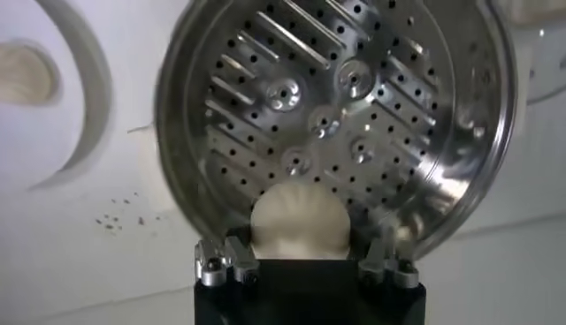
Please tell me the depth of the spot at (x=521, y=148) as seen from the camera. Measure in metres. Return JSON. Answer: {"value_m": 0.483}
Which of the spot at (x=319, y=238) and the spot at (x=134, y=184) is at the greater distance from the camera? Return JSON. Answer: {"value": "spot at (x=134, y=184)"}
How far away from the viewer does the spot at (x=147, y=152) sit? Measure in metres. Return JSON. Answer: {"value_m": 0.445}
